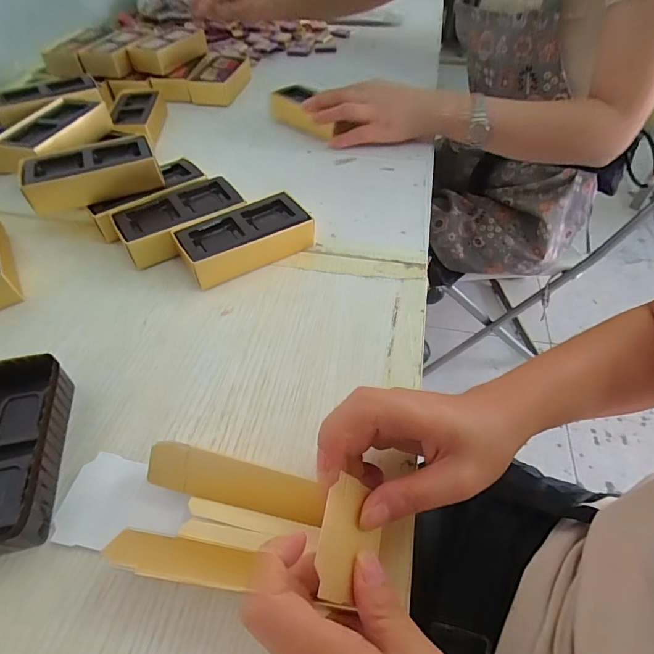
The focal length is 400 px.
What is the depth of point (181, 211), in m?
0.366
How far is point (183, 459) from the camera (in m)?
0.205
